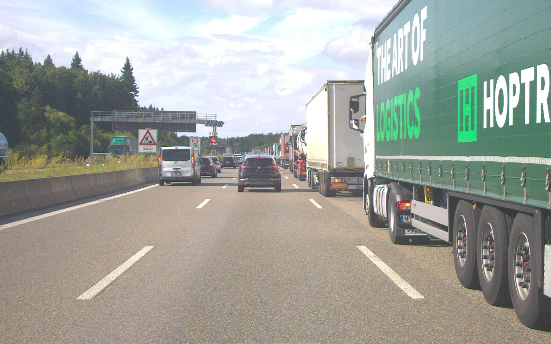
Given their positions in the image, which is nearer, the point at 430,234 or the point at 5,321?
the point at 5,321

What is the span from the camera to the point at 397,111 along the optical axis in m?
17.1

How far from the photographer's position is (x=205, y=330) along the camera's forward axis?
28.4ft

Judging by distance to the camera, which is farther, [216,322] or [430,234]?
[430,234]

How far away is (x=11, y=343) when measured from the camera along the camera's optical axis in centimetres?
803

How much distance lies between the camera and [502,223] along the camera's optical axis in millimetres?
9493

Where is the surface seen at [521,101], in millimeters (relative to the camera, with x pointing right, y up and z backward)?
(2134, 576, -8479)

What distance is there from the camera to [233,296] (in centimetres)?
1071

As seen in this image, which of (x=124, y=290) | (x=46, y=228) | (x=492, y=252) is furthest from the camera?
(x=46, y=228)

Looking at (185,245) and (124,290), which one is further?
(185,245)

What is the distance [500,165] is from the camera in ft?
30.6

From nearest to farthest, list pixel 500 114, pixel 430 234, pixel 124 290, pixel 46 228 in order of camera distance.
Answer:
pixel 500 114, pixel 124 290, pixel 430 234, pixel 46 228

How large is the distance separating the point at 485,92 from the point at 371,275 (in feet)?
11.8

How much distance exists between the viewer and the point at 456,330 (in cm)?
864

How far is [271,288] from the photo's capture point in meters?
11.4

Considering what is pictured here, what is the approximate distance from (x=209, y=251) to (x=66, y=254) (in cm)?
223

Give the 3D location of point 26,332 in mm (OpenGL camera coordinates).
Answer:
(-2133, -1405, -8497)

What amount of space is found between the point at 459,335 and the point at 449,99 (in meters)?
4.14

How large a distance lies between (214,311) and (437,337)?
2.42m

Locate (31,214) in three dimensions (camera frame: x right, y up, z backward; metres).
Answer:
(-6.17, -1.16, -25.06)

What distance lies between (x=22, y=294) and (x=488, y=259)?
5.09 m

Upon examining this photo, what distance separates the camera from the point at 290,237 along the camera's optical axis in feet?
60.0

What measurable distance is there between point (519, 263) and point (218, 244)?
27.8 feet
